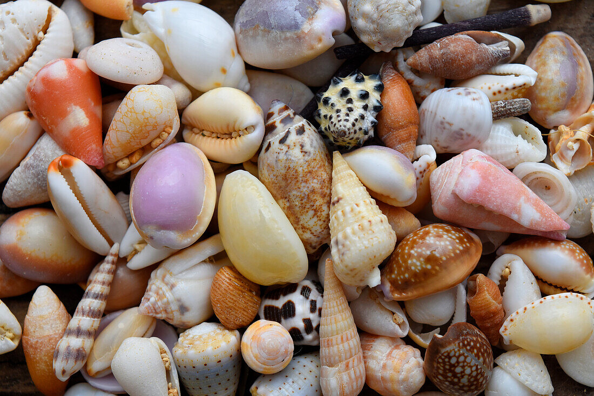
1. How far is the spot at pixel (339,249) from me, looking through this camera?
~0.114 m
2. The black-spotted spiky shell located at (349,108) from the seashell located at (297,173), distance?
~0.017 m
3. What is the distance between the camera and the seashell located at (297,173)?
~0.119 m
4. Distance of the shell with orange tip located at (69,107) relative to the brown shell located at (461,55)?
~0.083 m
5. Can you measure the cone shell located at (356,229) to the ribbed shell located at (84,320)?
~0.058 m
6. dist the spot at pixel (338,337) to the spot at pixel (444,52)?
~0.064 m
7. Please tell me the depth of the cone shell located at (356,229) as seen from the camera.
~0.113 m
